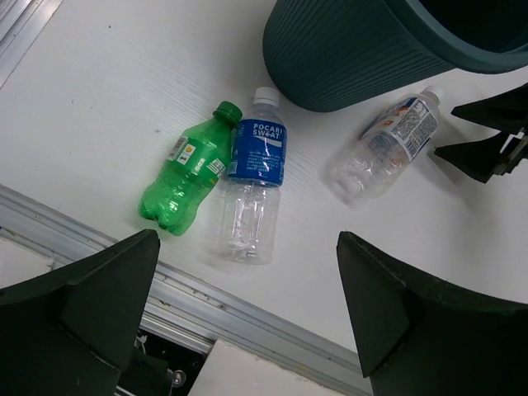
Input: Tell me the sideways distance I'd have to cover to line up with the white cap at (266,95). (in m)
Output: Right 0.014 metres.
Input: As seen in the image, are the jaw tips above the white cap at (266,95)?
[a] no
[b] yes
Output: a
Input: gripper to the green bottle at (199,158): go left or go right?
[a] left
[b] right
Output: a
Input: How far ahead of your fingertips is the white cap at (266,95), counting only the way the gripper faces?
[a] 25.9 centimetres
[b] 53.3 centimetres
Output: a
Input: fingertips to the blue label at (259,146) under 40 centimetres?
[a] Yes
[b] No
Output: a
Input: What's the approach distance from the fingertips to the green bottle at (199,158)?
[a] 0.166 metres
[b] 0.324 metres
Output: a
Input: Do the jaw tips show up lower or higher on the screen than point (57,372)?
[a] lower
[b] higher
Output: b
